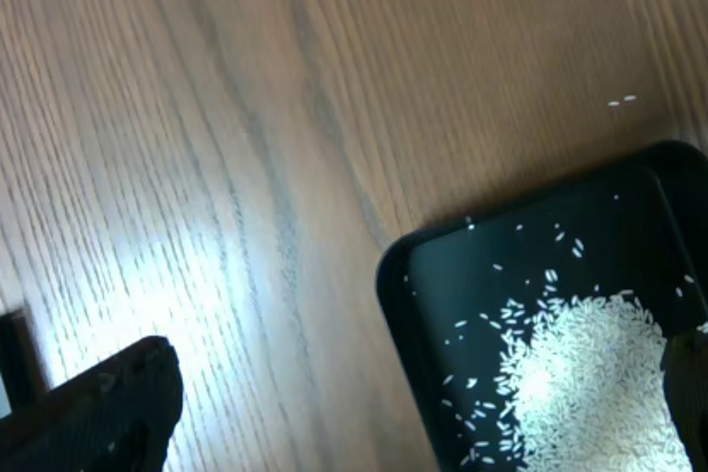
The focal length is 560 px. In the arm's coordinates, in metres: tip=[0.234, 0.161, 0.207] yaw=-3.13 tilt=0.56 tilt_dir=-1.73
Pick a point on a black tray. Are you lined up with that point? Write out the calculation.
Black tray: at (644, 210)
Spot straight below the gripper: (376, 265)
Error right in the image ≈ 0.154 m
Error up in the image ≈ 0.030 m
Image right, in the arm's axes = (cos(yaw), sin(yaw)) = (cos(-3.13), sin(-3.13)) = (-1.000, -0.012)
Image up, in the arm's axes = (-sin(yaw), cos(yaw)) = (0.012, -1.000)
Move = error right × image right + error up × image up = 0.154 × (-1.000, -0.012) + 0.030 × (0.012, -1.000) = (-0.154, -0.032) m
Target = tip + move = (0.234, 0.161) + (-0.154, -0.032) = (0.080, 0.129) m
Length of the move = √((-0.154)² + (-0.032)²) = 0.157 m
Lined up (within 0.02 m)? 0.157 ≥ 0.02, so no
